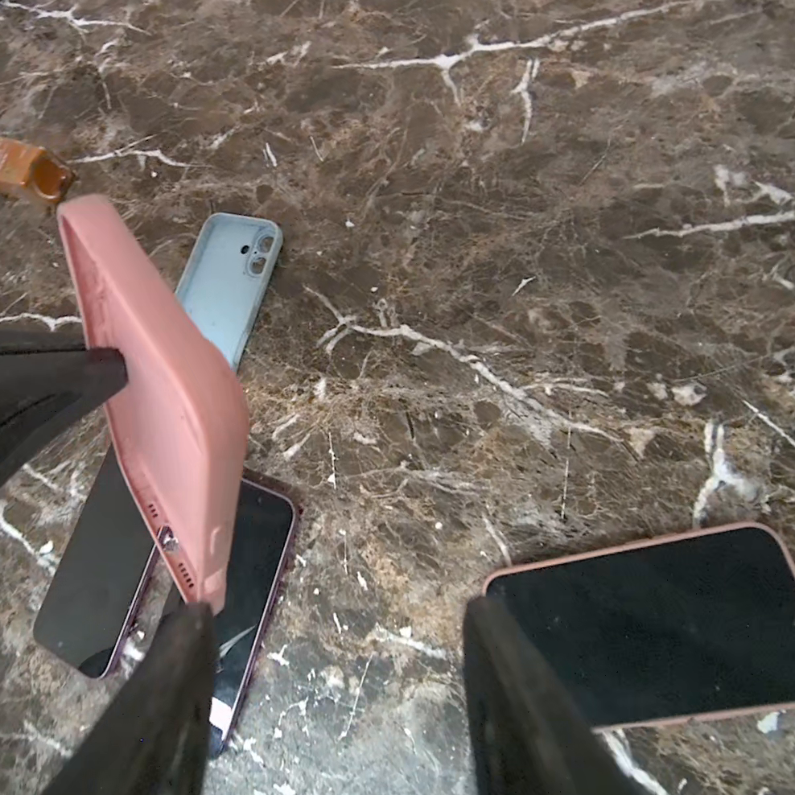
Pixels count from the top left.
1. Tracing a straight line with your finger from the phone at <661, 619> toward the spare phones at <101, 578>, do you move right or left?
left
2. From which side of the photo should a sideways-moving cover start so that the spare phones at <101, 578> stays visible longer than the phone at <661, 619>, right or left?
right
